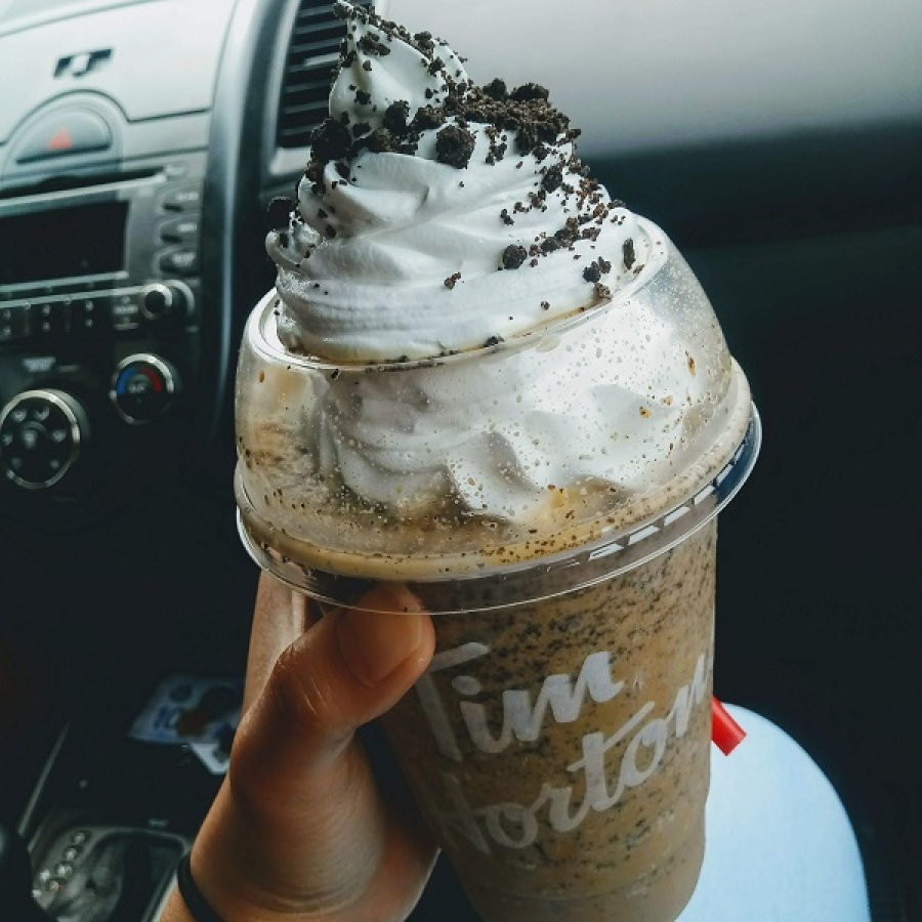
Could you estimate how far the clear dome lid is from the camera? Tell me briefly.
Roughly 0.312 meters.
